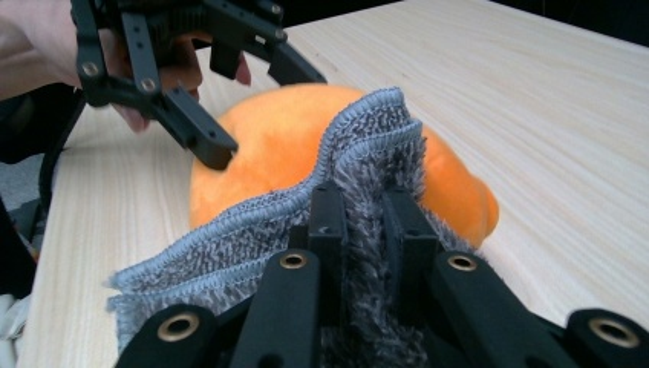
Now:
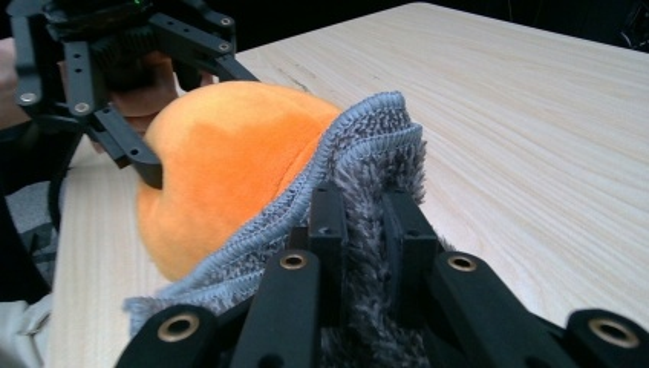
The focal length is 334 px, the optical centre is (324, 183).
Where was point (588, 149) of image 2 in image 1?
out of view
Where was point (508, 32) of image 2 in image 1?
[555, 34]
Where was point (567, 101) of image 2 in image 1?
[626, 123]
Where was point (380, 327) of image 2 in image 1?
moved
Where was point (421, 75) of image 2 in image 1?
[456, 78]
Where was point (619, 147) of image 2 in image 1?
out of view
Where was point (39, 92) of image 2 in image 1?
moved
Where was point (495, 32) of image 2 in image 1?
[540, 33]
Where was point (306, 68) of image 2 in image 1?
[328, 59]
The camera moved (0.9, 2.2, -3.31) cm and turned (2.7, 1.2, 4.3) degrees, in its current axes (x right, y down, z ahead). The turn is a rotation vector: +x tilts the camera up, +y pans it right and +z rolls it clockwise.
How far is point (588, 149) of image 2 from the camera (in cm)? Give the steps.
Same point in image 1: out of view, so can't triangulate
Estimated depth ≈ 26.0 cm
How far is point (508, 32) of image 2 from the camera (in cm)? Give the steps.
Same point in image 1: (555, 34)
Lens distortion: small
With the camera's turn undone = (555, 34) rotated by (-2.7, -1.2, -4.3) degrees = (529, 38)
Parallax in x = 529 - 508 = 21 px
Pixels from centre = 529 - 324 = 205 px
Depth = (focal length · move right - pixels from centre · move ahead) / parallax = (334 · 0.9 - 205 · (-3.31)) / 21 = (300.6 - (-678.55)) / 21 = 979.15 / 21 = 46.6 cm
